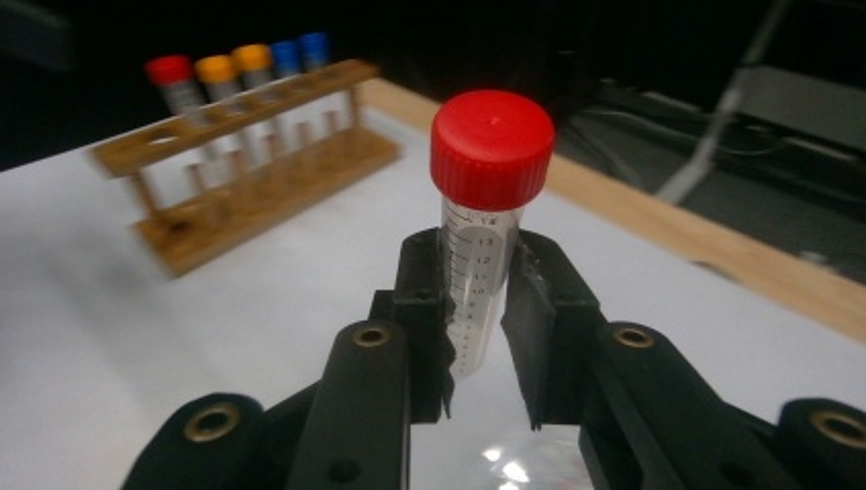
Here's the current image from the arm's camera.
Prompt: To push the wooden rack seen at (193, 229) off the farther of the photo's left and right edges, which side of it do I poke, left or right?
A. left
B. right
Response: A. left

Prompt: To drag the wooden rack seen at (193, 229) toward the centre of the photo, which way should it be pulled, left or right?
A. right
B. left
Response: A. right

